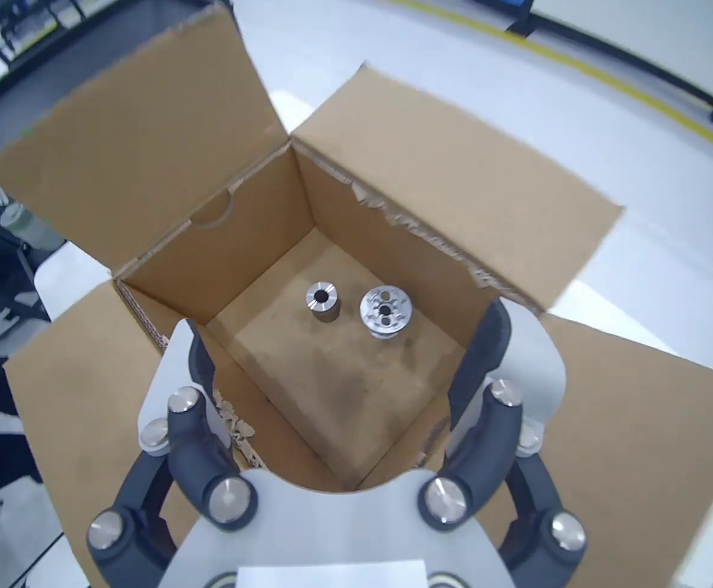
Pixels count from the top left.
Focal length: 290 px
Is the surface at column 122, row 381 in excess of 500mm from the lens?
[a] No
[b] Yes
a
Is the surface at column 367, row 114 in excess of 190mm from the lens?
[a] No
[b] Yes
b
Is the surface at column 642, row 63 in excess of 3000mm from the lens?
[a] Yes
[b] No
b
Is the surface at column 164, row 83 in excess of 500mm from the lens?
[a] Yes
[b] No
b
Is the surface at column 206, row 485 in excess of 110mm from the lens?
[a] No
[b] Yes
a
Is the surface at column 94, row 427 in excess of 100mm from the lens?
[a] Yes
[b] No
a
